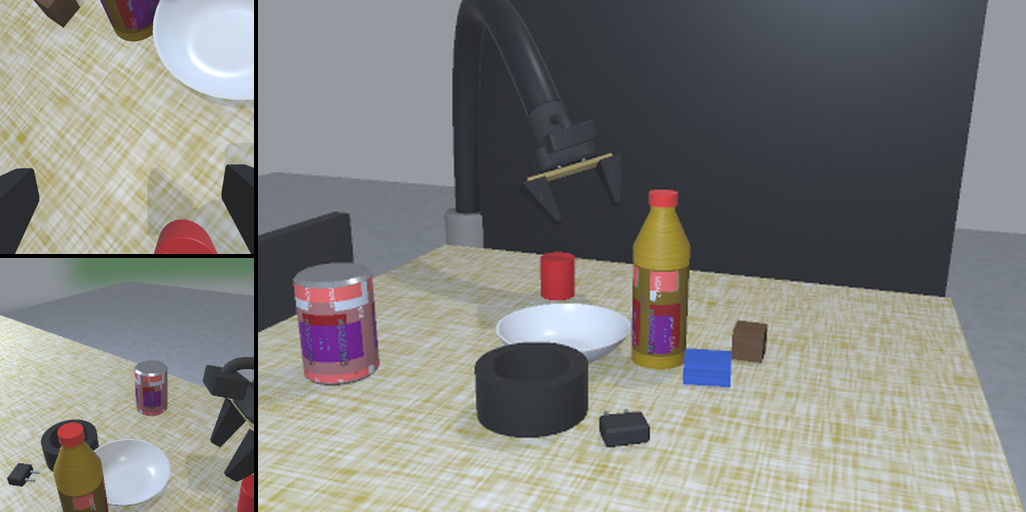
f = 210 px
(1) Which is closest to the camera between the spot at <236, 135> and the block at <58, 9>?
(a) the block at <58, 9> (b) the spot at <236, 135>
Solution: (b) the spot at <236, 135>
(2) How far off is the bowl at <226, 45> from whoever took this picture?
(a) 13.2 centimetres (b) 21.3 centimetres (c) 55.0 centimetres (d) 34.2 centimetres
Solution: (b) 21.3 centimetres
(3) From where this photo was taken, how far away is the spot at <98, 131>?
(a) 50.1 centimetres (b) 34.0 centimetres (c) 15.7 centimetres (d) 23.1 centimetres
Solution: (d) 23.1 centimetres
